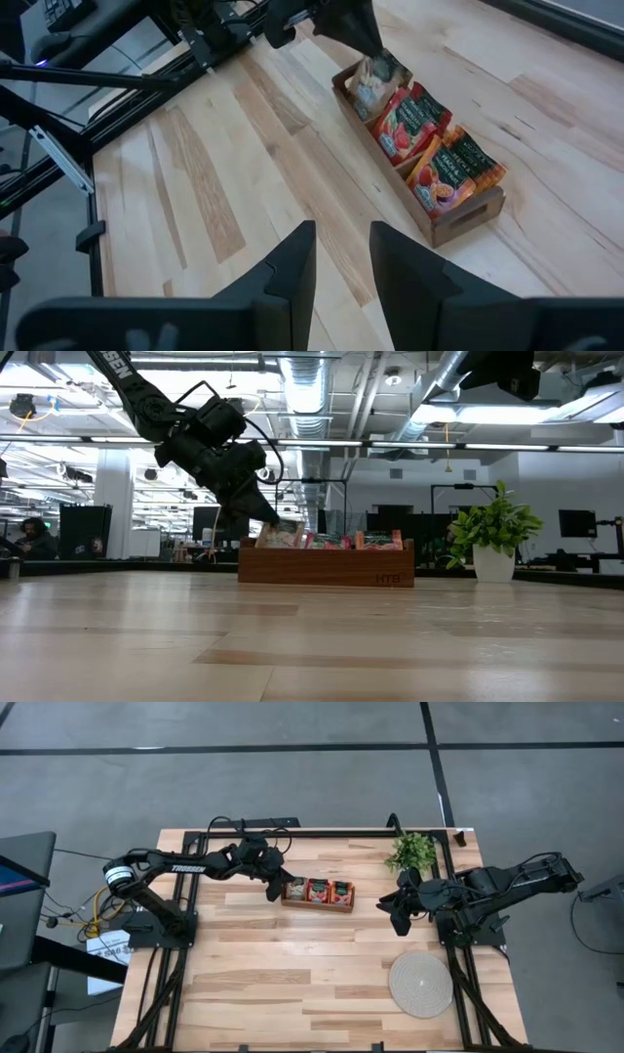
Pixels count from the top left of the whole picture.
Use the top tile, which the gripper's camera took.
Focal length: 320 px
1. From where this photo was taken, how far away is the pale sachet at pixel (373, 78)? Tell me briefly.
The pale sachet at pixel (373, 78) appears at a camera distance of 15.6 inches.
2. Which one's further back, point (312, 163) or point (569, 210)? Tell me briefly.
Of the pair point (312, 163) and point (569, 210), the one farther out is point (312, 163).
3. Estimate the camera's range to point (181, 292). Tell me briefly.
Relative to the camera, point (181, 292) sits at a depth of 16.6 inches.
